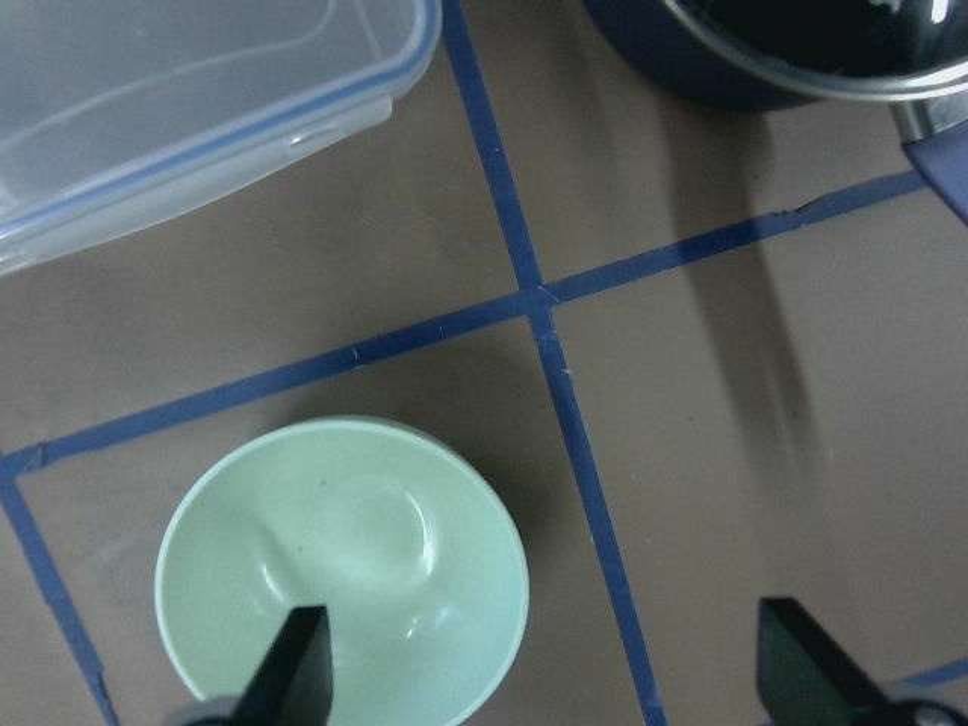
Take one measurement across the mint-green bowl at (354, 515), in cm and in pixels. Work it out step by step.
True span ≈ 13.2 cm
Edge pixels: (156, 571), (525, 571)
Span in pixels = 525 − 156 = 369 px
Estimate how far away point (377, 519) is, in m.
0.302
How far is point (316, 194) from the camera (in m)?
0.279
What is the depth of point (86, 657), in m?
0.317
